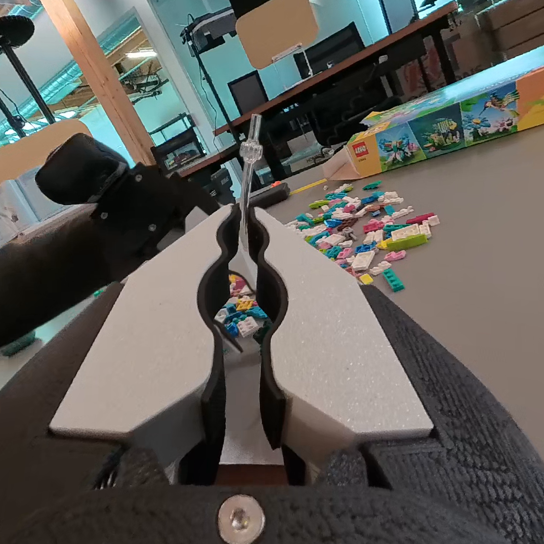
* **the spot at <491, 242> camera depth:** 307 mm
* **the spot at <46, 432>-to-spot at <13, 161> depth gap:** 862 mm
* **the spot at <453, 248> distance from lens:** 323 mm
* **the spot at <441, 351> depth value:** 82 mm
